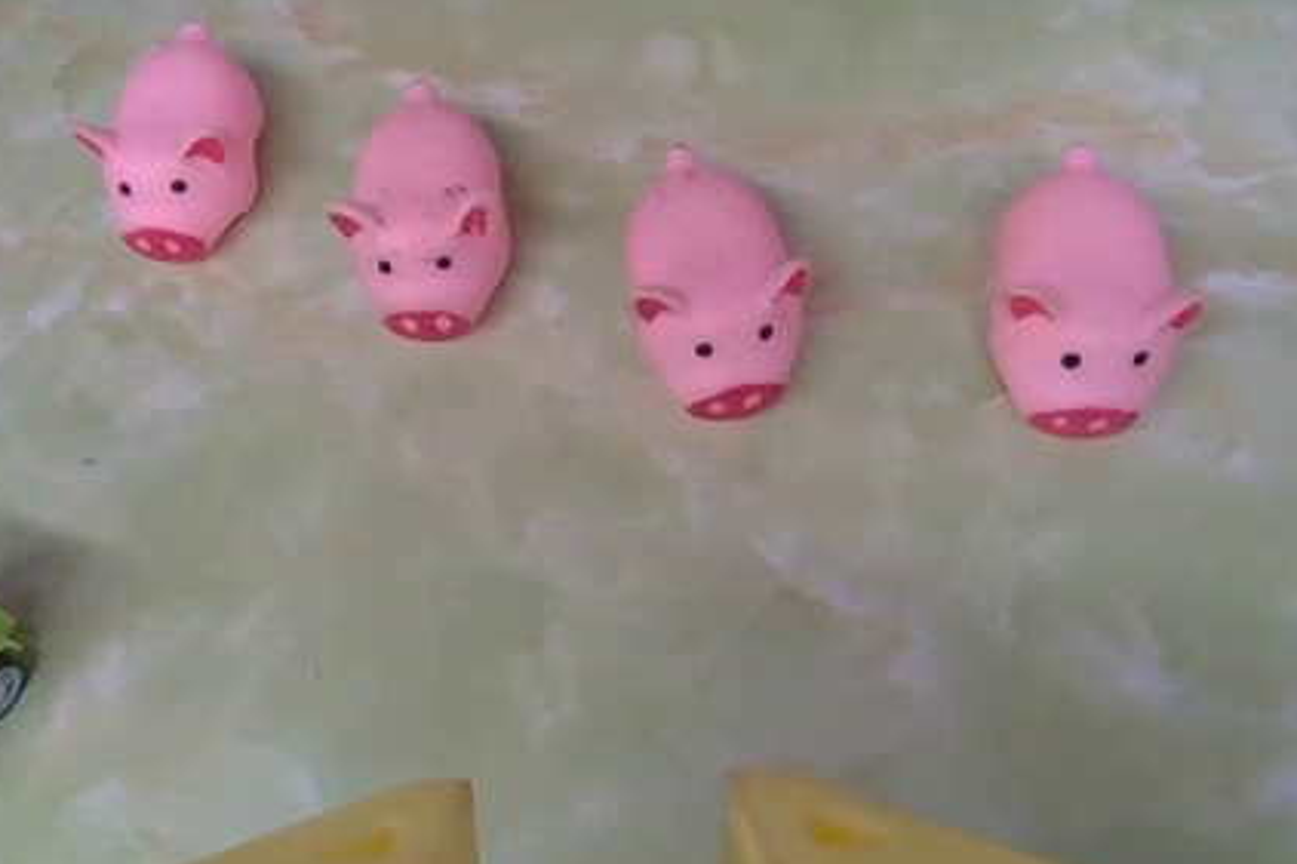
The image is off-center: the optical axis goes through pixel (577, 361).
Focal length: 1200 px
Query: Using the camera axes x right, y down, z forward, what are the x, y, z coordinates of the pig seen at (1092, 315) in mm?
Result: 86, -8, 199
